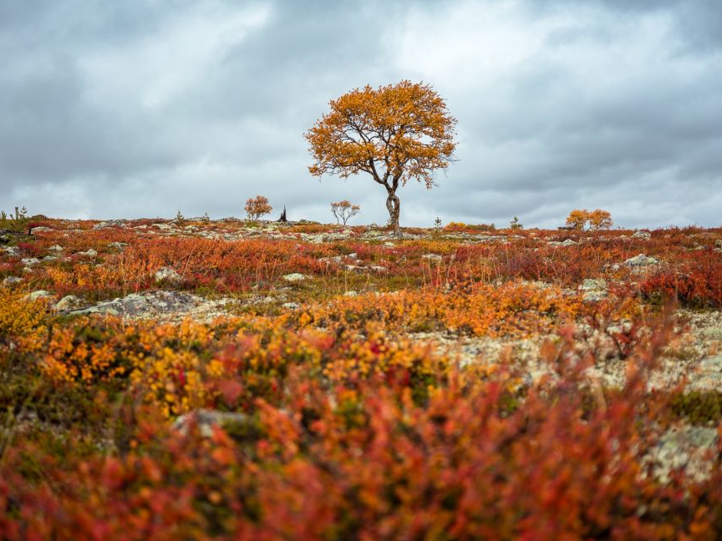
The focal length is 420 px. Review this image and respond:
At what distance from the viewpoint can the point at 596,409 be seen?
12.5ft

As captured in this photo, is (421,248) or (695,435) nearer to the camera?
(695,435)

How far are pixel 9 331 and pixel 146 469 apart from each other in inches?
253

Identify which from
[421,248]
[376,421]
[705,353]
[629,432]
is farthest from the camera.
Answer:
[421,248]

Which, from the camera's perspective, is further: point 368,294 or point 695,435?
point 368,294

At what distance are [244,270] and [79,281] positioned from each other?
14.2 feet

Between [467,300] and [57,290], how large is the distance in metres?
9.90

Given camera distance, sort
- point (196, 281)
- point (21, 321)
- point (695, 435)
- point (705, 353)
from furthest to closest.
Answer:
point (196, 281)
point (21, 321)
point (705, 353)
point (695, 435)

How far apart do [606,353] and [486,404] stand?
4.27 m

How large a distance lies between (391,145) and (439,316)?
27148mm

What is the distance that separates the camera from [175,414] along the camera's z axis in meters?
4.19

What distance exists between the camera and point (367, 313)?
26.0ft

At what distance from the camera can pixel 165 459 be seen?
2.79 meters

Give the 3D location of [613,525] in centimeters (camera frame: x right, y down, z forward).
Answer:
(136, 138, 229)

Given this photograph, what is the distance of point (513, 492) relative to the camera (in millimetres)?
1908

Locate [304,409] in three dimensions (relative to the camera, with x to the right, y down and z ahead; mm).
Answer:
(-479, 1179, 3577)

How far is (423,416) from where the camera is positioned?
239 centimetres

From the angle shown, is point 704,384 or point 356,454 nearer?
point 356,454

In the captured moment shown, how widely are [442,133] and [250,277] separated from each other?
1004 inches

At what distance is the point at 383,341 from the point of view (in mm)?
5302

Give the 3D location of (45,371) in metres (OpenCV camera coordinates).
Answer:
(-3.93, 1.26, 5.23)

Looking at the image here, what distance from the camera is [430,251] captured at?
17.7 meters

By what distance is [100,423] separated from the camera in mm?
4256
